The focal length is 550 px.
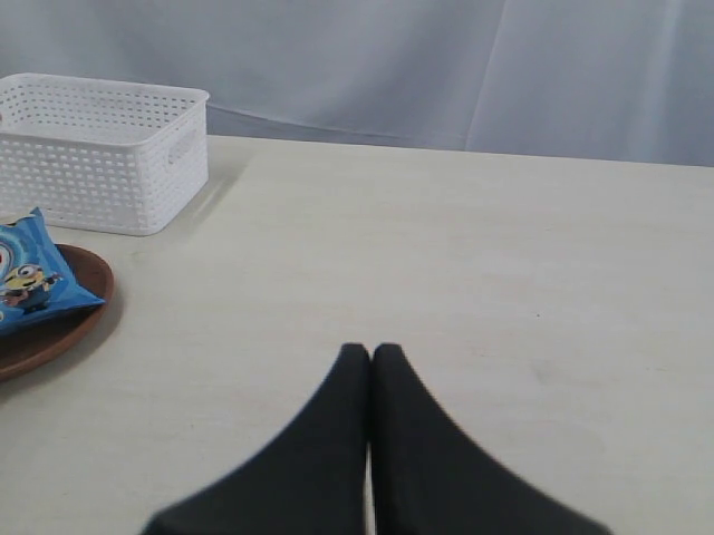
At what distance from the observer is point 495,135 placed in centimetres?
85.1

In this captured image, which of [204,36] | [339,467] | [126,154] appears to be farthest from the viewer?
[204,36]

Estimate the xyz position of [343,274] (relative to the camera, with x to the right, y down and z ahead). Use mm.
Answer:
(-11, 24, 460)

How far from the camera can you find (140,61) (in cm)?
87.1

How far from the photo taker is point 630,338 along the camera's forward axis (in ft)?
1.337

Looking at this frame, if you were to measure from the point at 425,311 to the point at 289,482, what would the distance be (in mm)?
365

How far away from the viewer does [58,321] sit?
1.268 ft

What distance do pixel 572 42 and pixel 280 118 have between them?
44.8cm

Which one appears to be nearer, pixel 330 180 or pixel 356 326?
pixel 356 326

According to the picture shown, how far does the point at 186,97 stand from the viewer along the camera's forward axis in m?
0.556

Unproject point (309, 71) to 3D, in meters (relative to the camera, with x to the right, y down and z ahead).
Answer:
(-0.071, -0.267, 0.844)

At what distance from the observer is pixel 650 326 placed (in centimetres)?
42.0

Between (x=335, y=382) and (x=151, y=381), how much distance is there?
29.6cm

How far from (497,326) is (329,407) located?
0.345m

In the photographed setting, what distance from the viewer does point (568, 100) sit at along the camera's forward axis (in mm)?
816

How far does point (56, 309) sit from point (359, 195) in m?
0.307

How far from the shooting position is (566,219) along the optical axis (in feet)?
1.814

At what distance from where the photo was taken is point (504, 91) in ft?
2.678

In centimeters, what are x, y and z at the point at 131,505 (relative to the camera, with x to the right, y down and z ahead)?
(-11.5, 13.3, 28.5)

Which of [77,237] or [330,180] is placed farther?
[330,180]

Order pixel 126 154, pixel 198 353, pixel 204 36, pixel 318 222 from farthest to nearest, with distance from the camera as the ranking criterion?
pixel 204 36 → pixel 318 222 → pixel 126 154 → pixel 198 353

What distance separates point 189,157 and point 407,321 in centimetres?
26.7

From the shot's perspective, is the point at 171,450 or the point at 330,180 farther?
the point at 330,180
